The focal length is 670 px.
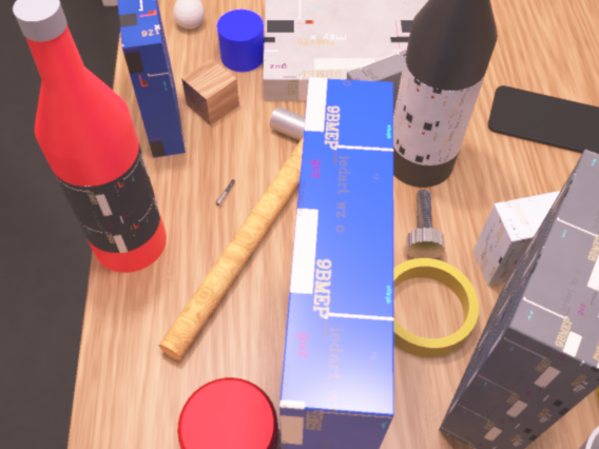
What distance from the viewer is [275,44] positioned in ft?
2.618

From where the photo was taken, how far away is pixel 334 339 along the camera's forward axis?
33.5 centimetres

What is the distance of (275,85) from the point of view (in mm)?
777

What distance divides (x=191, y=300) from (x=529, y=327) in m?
0.333

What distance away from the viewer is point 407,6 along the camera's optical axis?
2.741 feet

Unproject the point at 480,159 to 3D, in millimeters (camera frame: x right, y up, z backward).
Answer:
(203, 73, -755)

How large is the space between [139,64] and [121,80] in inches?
7.64

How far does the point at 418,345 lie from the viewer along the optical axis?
0.609 meters

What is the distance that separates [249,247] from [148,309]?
0.382 feet

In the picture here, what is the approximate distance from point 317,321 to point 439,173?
41.3cm

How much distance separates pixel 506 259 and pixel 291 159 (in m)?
0.246

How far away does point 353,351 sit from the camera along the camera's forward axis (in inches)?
13.07

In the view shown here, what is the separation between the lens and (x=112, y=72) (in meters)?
1.844

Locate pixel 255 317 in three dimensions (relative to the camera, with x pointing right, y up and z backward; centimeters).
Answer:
(-4.3, -9.1, -64.8)

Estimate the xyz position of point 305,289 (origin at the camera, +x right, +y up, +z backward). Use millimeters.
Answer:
(3, -34, -350)

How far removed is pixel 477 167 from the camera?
0.749 metres

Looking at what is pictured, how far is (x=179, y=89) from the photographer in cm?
80.8

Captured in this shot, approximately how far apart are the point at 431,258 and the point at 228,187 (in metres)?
0.229
